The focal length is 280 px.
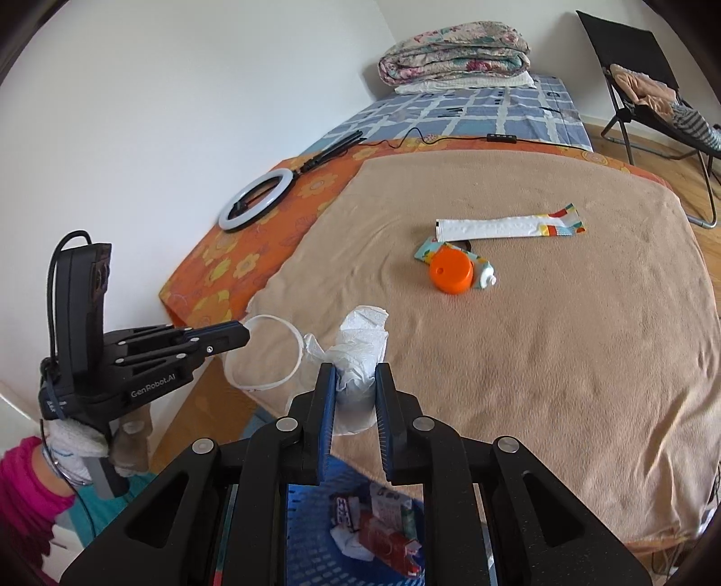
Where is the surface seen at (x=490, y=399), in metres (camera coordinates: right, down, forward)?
(0.113, 0.084, 0.203)

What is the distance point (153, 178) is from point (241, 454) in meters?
0.82

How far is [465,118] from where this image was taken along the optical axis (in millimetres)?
635

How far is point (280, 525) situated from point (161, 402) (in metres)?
0.96

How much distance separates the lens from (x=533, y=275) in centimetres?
25.0

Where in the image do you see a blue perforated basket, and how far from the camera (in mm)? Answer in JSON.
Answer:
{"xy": [311, 509], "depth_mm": 337}

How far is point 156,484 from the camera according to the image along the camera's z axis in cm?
4.5

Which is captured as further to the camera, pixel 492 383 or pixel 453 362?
pixel 453 362

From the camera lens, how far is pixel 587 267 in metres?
0.23

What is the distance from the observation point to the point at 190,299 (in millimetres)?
530

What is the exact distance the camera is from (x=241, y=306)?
425 millimetres

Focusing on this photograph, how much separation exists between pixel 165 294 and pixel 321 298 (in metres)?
0.55

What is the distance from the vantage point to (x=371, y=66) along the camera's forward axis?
3.530 feet

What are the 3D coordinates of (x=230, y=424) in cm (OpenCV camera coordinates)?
(-34.1, 34.1, 64.8)

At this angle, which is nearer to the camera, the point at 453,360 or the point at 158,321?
the point at 453,360

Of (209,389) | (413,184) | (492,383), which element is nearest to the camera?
(492,383)

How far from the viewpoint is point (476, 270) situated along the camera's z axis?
0.27m

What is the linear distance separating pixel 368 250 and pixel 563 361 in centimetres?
27.4
